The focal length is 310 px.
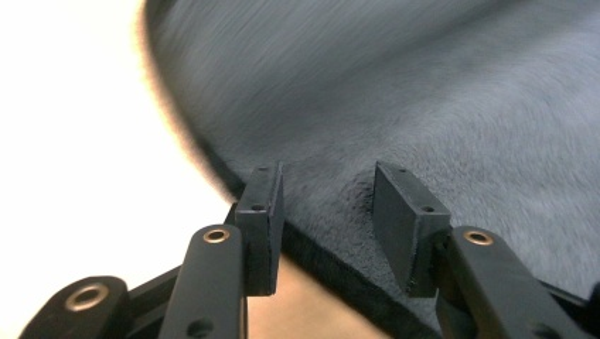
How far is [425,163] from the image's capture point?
0.410 ft

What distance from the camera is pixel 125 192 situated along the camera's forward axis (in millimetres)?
131

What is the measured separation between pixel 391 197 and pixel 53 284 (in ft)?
0.42

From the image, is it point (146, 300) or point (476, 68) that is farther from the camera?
point (476, 68)

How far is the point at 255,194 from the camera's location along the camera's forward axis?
0.08 meters

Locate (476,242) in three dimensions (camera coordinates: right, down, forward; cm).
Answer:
(3.8, 1.6, 6.6)

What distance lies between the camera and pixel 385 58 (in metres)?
0.17

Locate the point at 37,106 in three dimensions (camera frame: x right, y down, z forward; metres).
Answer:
(-0.133, -0.032, 0.155)

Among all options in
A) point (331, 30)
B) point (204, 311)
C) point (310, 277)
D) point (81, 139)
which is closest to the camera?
point (204, 311)

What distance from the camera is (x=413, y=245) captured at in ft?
0.24

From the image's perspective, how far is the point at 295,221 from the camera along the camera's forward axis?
10.5 centimetres

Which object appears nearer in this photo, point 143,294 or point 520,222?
point 143,294

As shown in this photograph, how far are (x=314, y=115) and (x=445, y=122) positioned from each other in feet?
0.20

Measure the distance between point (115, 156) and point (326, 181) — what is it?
9.8cm

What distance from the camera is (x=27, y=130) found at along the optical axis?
148mm

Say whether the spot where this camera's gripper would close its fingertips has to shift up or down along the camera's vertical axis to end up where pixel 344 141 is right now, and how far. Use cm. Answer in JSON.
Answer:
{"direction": "up", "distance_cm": 2.0}

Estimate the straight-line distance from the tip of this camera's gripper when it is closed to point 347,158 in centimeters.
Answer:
2.1

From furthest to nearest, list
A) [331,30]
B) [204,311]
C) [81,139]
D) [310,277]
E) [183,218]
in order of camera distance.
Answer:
[331,30]
[81,139]
[183,218]
[310,277]
[204,311]

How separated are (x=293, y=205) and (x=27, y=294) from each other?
105 mm

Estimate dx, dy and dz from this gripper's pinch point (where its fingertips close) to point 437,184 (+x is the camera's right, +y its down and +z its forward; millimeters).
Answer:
(44, -2, 5)

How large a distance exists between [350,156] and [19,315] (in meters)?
0.14

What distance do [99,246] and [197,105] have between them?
0.241 ft

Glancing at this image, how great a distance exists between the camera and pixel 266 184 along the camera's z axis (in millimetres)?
88

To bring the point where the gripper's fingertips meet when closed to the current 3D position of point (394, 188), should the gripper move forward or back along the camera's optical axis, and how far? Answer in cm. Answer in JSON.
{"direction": "back", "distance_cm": 2.8}

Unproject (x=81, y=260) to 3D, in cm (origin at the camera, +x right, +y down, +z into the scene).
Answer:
(-8.5, 3.5, 11.9)

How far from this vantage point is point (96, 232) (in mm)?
124
